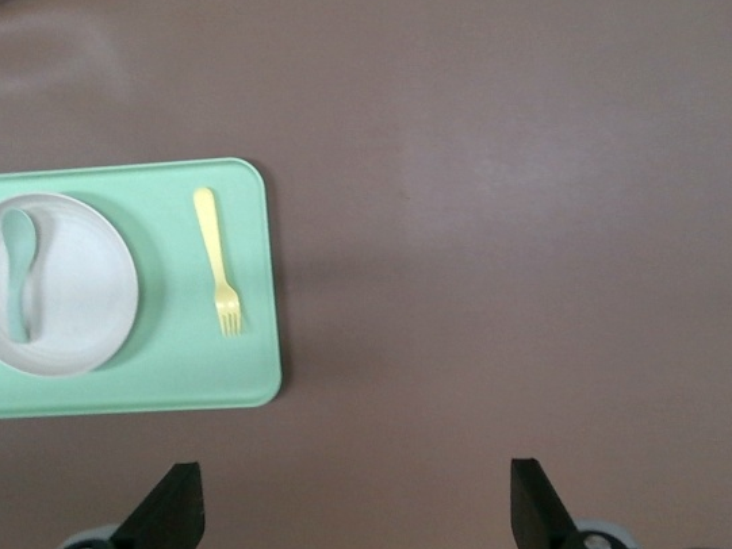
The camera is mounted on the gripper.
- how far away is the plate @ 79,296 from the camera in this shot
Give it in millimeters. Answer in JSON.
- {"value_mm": 582}
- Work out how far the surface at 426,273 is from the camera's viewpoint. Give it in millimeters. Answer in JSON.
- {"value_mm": 548}
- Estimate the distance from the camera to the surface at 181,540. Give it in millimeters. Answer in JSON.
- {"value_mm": 136}
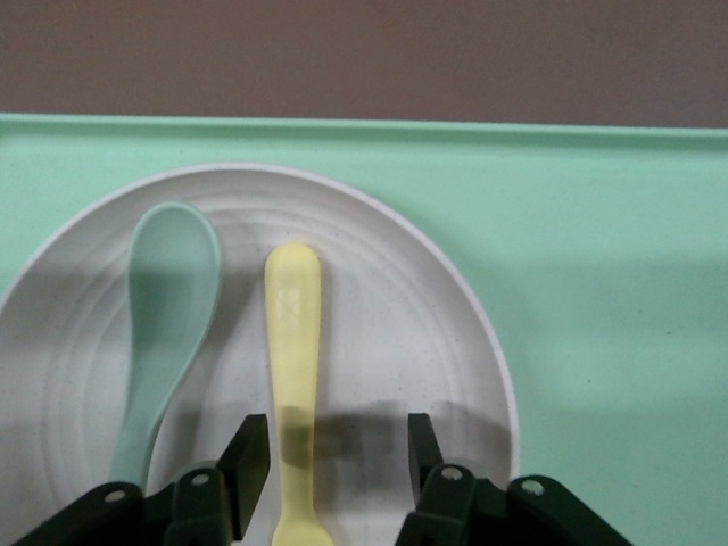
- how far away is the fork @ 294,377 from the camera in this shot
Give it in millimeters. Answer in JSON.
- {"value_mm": 168}
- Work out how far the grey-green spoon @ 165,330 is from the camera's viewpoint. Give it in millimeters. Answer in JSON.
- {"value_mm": 166}
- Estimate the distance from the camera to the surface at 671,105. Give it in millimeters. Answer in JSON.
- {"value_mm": 177}
